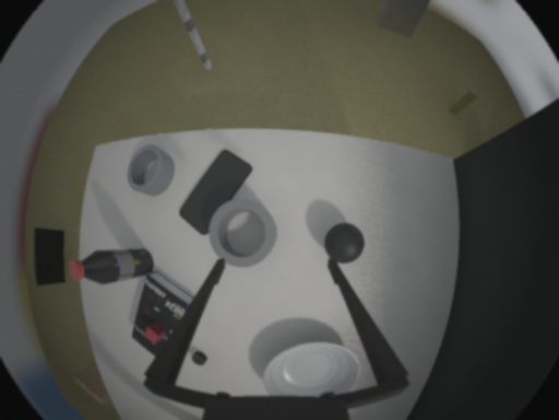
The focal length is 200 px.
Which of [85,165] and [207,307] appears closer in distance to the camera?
[207,307]

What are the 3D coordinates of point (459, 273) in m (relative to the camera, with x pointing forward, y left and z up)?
(0.322, -0.445, -0.158)

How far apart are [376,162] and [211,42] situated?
207.7 cm

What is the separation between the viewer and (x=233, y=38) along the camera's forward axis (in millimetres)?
1359

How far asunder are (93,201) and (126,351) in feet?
1.384

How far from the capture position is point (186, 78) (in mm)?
1304

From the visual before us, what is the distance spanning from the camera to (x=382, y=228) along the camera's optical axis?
1.097 ft

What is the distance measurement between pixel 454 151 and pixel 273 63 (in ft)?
5.485

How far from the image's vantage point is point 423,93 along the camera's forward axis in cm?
120.6

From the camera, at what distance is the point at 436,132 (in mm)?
1151

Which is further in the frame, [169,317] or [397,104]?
[397,104]

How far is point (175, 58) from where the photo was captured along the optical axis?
136.5 centimetres

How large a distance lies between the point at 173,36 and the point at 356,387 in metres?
3.106

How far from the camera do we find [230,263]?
11.43 inches

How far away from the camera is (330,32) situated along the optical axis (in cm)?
133.4

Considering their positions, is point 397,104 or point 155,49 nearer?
point 397,104

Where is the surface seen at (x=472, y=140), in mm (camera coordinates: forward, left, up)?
(1133, -1837, 661)
